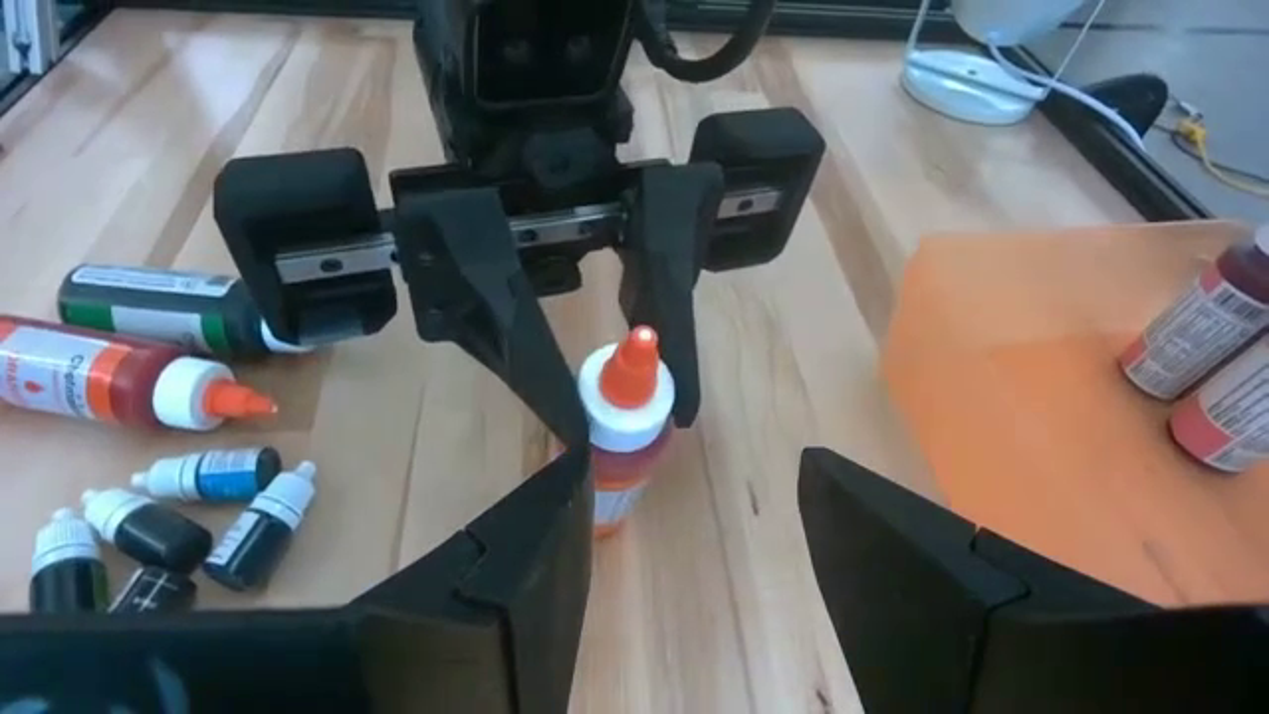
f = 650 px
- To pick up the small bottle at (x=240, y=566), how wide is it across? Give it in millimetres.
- 17 millimetres
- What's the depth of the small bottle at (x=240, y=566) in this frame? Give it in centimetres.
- 21.2 centimetres
